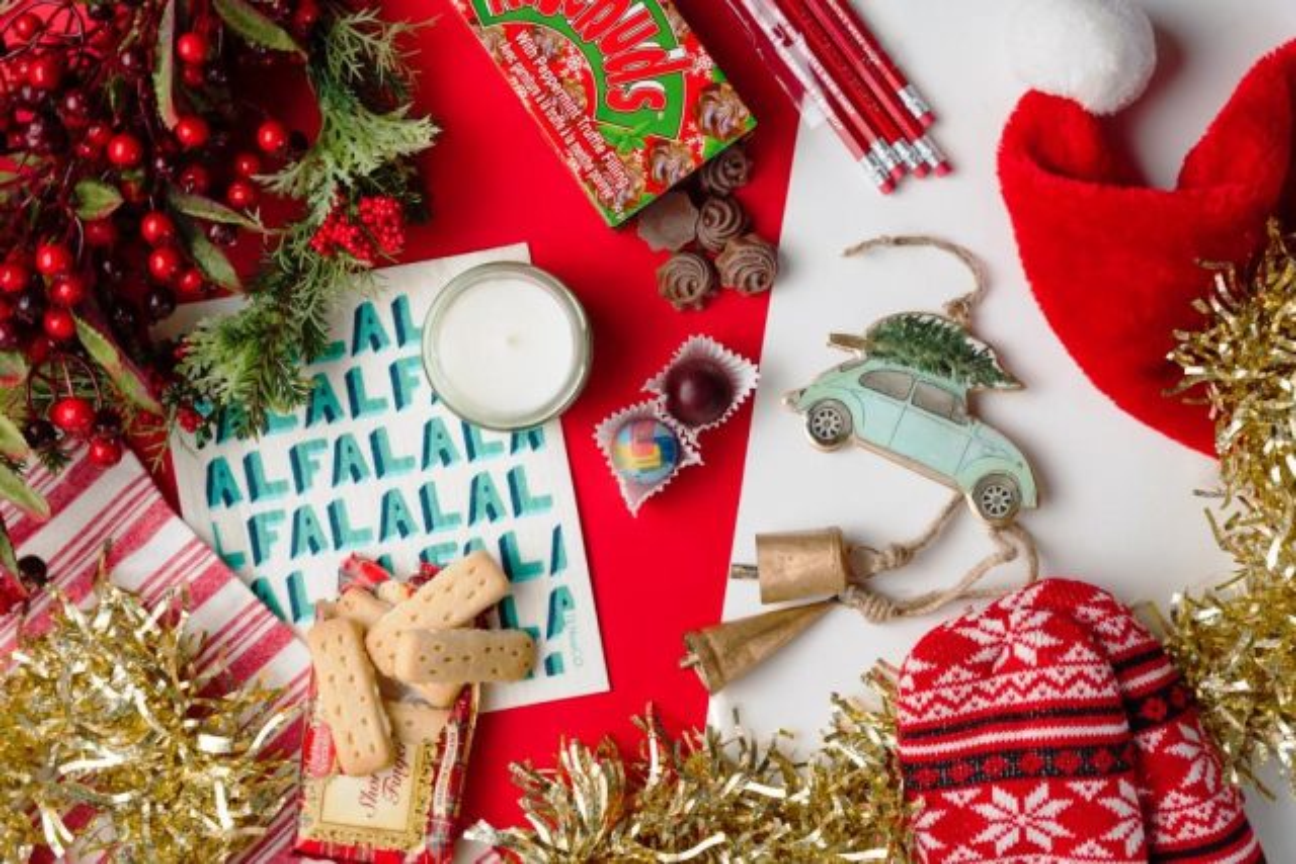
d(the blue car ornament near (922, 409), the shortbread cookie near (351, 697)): 29cm.
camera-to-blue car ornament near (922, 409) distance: 93cm.
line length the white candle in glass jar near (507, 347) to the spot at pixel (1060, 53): 27cm.
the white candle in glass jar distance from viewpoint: 92cm.
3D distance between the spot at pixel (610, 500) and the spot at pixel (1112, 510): 23cm.
